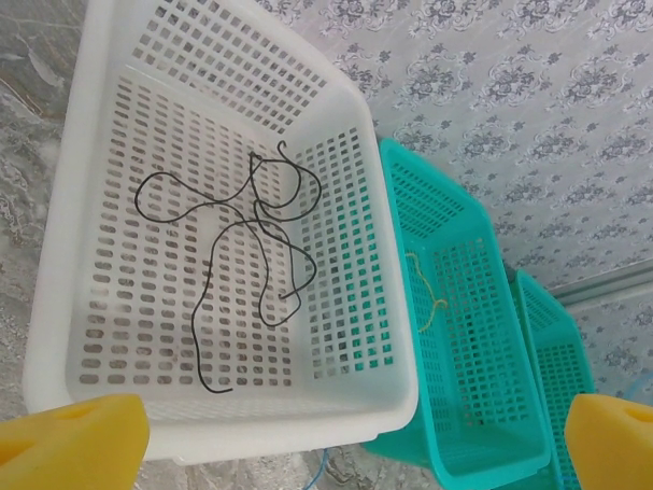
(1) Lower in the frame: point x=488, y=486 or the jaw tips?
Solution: point x=488, y=486
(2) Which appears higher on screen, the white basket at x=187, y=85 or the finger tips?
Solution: the white basket at x=187, y=85
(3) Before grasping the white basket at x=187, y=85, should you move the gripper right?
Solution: no
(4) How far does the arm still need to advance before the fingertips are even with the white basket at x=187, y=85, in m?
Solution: 0.350 m
